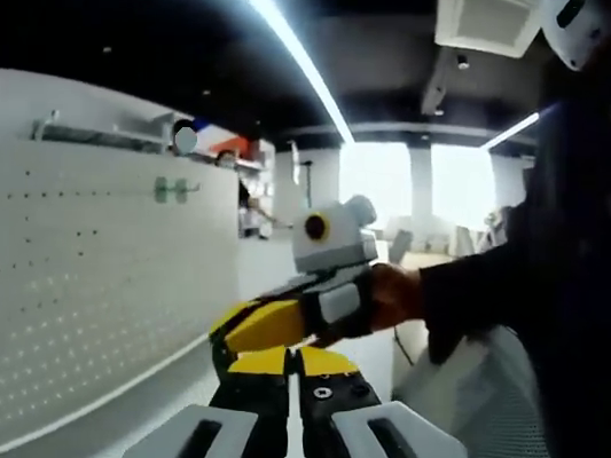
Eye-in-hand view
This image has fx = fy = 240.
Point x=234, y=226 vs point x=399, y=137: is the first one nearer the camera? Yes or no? yes
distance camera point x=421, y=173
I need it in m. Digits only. 4.86
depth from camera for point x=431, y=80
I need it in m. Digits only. 2.75
